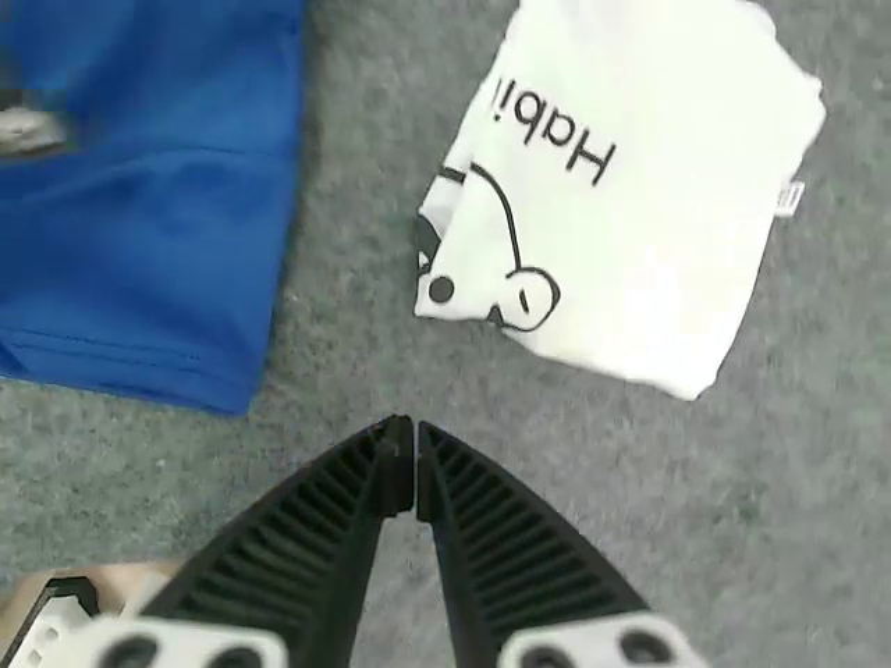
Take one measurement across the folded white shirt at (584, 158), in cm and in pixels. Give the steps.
Physical size: about 14.0 cm
Endpoints: (463, 119), (771, 220)
Apparent size = sqrt((771 - 463)^2 + (220 - 119)^2) = 324 px
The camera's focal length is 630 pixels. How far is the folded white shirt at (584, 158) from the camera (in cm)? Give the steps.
Depth = focal length * physical size / apparent size = 630 * 14.0 / 324 = 27.2 cm
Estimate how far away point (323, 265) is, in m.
0.26
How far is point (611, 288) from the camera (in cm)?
26.3
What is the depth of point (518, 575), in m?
0.09
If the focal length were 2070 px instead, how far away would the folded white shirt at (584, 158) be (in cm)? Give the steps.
Depth = focal length * physical size / apparent size = 2070 * 14.0 / 324 = 89.4 cm
